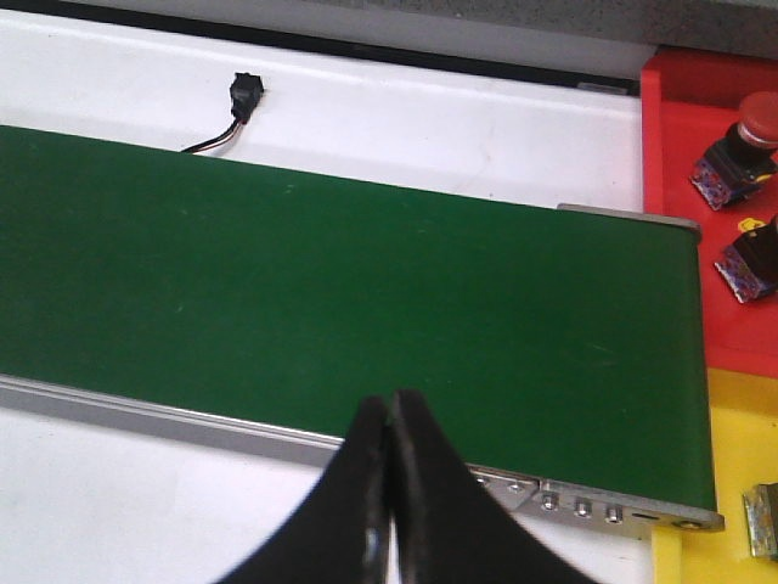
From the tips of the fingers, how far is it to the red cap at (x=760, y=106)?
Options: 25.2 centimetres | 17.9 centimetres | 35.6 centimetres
35.6 centimetres
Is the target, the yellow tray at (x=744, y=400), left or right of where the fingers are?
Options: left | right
right
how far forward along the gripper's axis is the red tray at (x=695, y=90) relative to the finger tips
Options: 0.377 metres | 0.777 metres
0.377 metres
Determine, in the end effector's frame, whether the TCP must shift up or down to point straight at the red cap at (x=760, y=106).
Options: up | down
up
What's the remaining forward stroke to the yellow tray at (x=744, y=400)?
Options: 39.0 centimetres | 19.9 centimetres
19.9 centimetres
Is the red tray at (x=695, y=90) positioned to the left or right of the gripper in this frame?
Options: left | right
right
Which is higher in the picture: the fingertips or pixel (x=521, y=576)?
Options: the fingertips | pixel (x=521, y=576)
the fingertips
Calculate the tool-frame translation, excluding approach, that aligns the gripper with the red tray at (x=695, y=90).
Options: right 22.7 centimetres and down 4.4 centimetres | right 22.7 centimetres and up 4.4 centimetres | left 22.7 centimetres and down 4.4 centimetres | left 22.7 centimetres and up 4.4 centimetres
right 22.7 centimetres and up 4.4 centimetres
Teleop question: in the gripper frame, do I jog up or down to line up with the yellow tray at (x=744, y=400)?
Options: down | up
down
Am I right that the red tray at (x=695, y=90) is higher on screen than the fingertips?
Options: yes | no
yes
